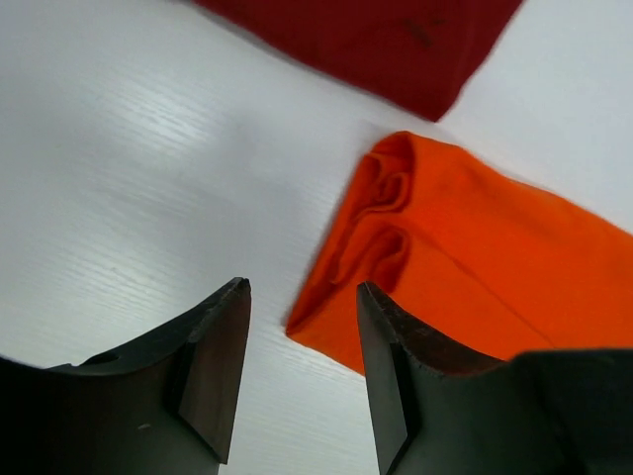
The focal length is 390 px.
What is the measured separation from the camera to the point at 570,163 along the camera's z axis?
261mm

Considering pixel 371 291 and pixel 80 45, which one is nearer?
pixel 371 291

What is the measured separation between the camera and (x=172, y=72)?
0.636ft

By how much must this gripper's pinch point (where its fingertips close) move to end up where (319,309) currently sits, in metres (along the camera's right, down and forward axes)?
(0.006, 0.022, 0.077)

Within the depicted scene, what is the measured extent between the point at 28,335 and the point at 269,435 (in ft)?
0.498

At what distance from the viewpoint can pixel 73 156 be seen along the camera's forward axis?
7.53 inches

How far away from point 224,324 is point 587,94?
27.8 cm

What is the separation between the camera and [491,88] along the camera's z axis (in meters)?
0.236

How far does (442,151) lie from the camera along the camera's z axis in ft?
0.702

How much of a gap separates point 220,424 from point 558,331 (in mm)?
273

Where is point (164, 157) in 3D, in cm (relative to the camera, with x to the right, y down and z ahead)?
(-8.1, -4.4, 20.1)

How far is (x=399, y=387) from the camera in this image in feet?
0.230

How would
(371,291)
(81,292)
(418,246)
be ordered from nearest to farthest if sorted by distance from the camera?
1. (371,291)
2. (81,292)
3. (418,246)

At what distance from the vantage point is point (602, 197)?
0.895ft

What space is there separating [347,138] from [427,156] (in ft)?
0.154

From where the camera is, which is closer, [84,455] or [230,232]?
[84,455]

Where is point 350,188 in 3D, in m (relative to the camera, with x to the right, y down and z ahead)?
(0.018, -0.031, 0.224)

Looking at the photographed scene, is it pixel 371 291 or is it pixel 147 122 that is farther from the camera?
pixel 147 122

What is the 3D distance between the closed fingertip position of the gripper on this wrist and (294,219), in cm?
8.1

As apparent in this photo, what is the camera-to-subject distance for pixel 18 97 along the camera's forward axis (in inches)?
7.12

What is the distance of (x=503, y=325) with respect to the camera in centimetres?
27.1

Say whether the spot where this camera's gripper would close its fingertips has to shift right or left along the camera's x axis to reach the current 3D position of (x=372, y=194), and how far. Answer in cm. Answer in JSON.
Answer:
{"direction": "right", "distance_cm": 3.6}

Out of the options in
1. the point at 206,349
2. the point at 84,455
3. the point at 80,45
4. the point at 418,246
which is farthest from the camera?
the point at 418,246

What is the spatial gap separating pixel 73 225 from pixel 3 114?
59 millimetres

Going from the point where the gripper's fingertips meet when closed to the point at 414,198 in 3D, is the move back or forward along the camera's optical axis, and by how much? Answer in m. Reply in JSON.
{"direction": "forward", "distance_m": 0.059}

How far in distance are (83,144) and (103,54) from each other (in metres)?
0.044

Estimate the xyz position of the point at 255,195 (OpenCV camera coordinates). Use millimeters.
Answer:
(-36, -27, 216)
